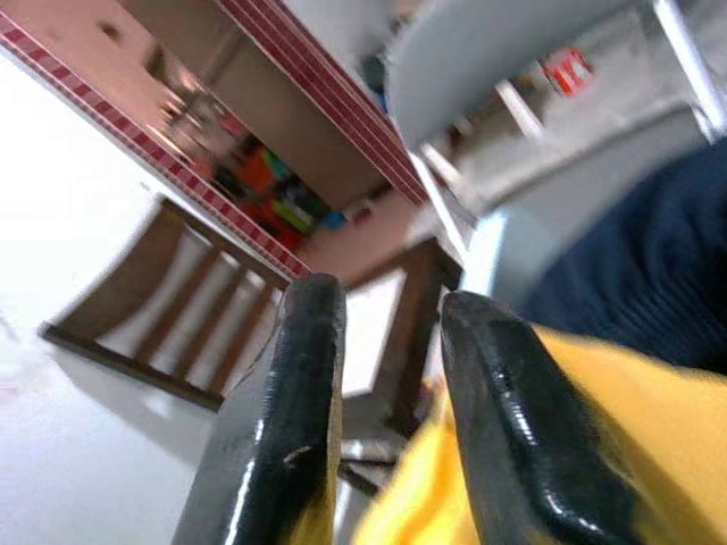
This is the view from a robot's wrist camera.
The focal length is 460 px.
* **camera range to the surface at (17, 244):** 33 inches.
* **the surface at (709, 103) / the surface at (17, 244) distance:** 44 inches.
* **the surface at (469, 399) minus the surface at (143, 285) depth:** -35 inches.
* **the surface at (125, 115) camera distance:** 43 inches.
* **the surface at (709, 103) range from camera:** 23 inches.
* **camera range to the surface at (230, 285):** 43 inches.
